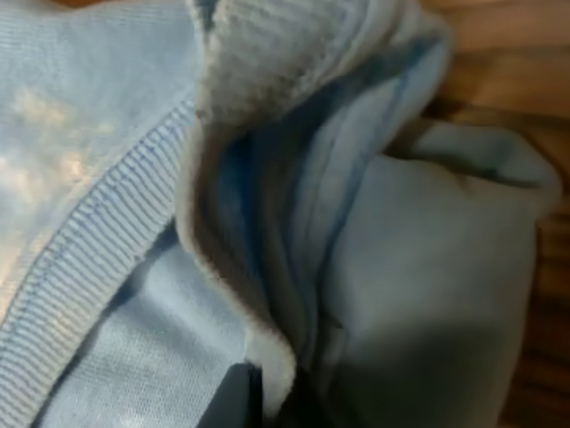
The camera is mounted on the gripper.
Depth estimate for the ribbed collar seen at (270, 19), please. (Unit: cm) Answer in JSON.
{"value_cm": 7.6}
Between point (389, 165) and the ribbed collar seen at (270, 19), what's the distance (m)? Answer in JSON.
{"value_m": 0.034}
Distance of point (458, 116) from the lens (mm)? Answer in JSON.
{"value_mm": 95}
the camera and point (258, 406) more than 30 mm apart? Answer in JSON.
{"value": true}
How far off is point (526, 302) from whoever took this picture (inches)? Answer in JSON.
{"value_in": 3.6}
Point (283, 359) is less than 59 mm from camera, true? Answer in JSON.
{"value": false}
